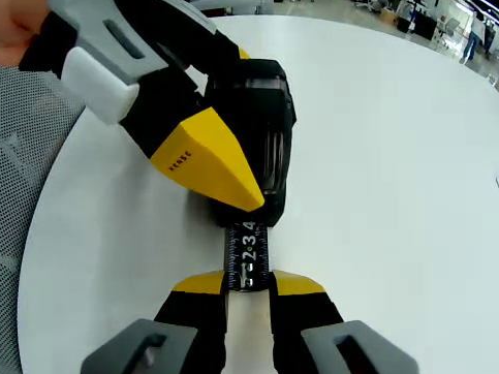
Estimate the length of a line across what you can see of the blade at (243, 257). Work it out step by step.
Physical size ≈ 2.3 cm
Opposite edges: (226, 257), (268, 257)
Size in pixels = 268 - 226 = 42 px
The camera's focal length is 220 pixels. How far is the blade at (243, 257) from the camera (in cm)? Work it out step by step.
Distance = focal length · physical size / size in pixels = 220 · 2.3 / 42 = 12.0 cm
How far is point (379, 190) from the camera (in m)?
0.156
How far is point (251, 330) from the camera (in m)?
0.106
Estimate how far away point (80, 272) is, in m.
0.121
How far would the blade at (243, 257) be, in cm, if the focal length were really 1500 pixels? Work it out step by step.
Distance = focal length · physical size / size in pixels = 1500 · 2.3 / 42 = 82.1 cm
